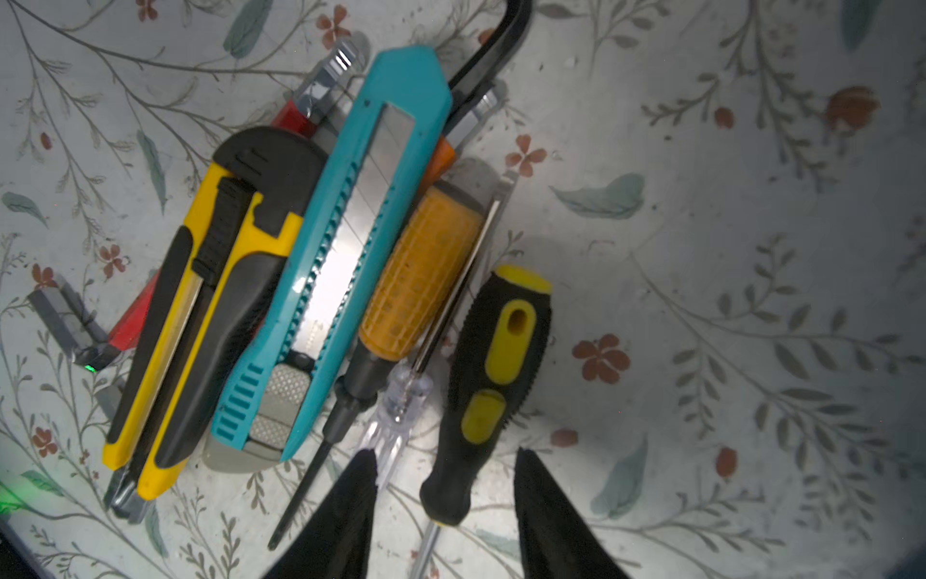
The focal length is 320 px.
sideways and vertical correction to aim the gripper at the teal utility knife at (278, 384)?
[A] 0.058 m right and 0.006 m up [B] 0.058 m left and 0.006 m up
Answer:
B
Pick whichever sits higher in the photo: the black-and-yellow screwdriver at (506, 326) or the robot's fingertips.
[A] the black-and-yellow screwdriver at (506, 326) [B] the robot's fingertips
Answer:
A
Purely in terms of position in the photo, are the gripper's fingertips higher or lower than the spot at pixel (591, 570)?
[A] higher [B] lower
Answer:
A
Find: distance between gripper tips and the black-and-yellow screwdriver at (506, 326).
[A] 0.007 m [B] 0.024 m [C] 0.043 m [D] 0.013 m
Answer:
C
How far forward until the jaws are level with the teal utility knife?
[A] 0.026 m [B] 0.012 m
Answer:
A
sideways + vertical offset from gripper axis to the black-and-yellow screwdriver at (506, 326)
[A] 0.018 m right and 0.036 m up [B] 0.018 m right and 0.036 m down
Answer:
A
